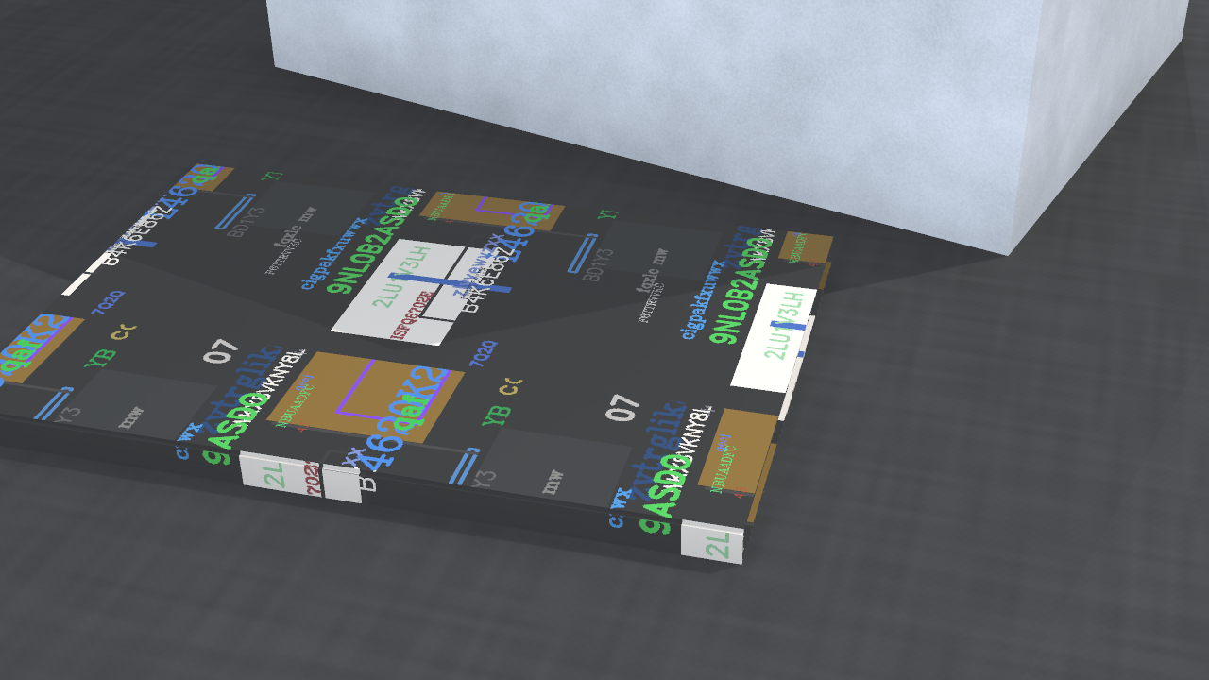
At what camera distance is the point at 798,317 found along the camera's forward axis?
1.559 feet

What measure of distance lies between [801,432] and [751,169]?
5.52 inches

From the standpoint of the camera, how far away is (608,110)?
58.0cm

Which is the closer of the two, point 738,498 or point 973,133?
point 738,498

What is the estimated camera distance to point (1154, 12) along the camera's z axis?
0.610 m

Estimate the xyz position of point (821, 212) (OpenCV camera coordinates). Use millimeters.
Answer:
(71, -42, 549)

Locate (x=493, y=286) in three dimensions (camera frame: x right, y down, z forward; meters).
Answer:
(-0.033, -0.016, 0.492)

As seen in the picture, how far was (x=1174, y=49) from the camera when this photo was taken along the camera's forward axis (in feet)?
2.162

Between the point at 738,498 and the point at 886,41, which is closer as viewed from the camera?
the point at 738,498

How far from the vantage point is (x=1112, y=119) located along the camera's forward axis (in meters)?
0.598

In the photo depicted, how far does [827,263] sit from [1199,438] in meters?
0.128

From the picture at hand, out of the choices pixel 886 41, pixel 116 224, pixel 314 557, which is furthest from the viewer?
pixel 116 224

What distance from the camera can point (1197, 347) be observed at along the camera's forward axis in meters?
0.478

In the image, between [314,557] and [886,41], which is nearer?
[314,557]

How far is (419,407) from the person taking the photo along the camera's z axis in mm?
440

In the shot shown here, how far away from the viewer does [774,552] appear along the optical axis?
40.4 cm

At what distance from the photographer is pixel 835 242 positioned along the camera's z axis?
0.532 metres

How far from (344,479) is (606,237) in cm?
13.5

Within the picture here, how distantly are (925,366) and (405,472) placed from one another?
0.501ft

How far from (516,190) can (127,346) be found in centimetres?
15.2

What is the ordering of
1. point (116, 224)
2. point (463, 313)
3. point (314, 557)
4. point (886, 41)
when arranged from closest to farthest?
1. point (314, 557)
2. point (463, 313)
3. point (886, 41)
4. point (116, 224)

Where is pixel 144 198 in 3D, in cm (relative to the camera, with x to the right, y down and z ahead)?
(-15.5, -4.8, 56.4)

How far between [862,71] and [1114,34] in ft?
0.342
